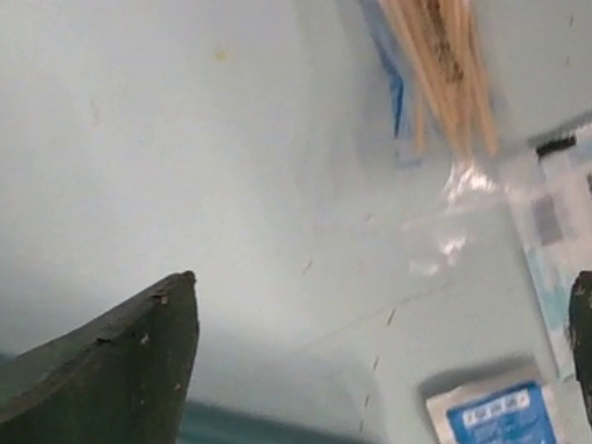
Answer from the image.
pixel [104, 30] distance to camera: 236 mm.
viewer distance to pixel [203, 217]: 253 mm.
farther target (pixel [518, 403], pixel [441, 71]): Pixel [518, 403].
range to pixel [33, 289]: 253 mm.
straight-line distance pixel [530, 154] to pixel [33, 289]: 182 mm.
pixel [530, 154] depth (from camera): 257 mm.
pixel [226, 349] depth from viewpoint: 265 mm.
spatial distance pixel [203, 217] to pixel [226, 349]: 50 mm.
